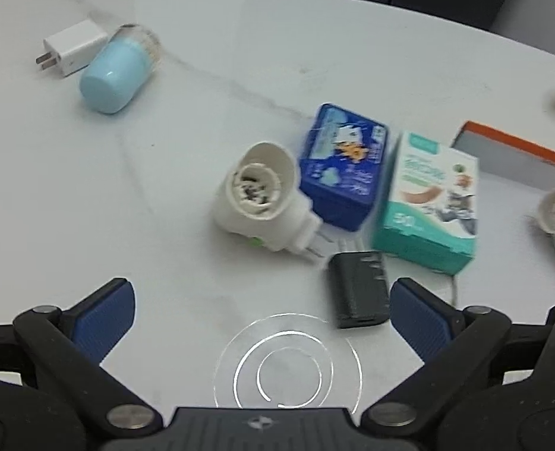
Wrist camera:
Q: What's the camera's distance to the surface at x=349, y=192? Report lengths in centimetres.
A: Roughly 29.6 centimetres from the viewpoint.
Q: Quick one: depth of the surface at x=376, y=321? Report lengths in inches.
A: Somewhere near 10.9 inches.
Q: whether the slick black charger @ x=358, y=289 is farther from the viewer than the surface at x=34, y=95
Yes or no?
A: No
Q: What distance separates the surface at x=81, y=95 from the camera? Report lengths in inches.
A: Somewhere near 13.4 inches.
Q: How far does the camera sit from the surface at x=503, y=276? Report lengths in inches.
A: 12.6 inches.
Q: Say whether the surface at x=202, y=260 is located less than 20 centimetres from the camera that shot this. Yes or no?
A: No
